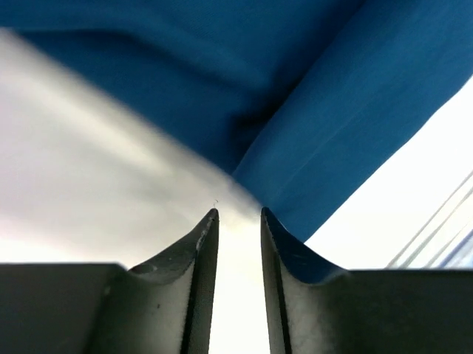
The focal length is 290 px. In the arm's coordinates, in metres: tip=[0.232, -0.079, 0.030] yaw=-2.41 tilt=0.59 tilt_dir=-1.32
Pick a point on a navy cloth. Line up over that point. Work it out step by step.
Navy cloth: pixel (298, 94)
Where the gripper would land: (224, 193)
Gap right in the image ≈ 0.033 m
Gap up in the image ≈ 0.058 m
Image right, in the arm's axes = (cos(yaw), sin(yaw)) = (cos(-2.41), sin(-2.41)) = (-0.744, -0.668)
Image up, in the arm's axes = (-sin(yaw), cos(yaw)) = (0.668, -0.744)
Move = gap right · image right + gap up · image up = 0.033 · (-0.744, -0.668) + 0.058 · (0.668, -0.744) = (0.014, -0.065) m
Goal = tip + move = (0.232, -0.079) + (0.014, -0.065) = (0.246, -0.144) m
Distance to move = √(0.014² + (-0.065)²) = 0.066 m
Lined up before moving (within 0.02 m)? 0.066 ≥ 0.02, so no
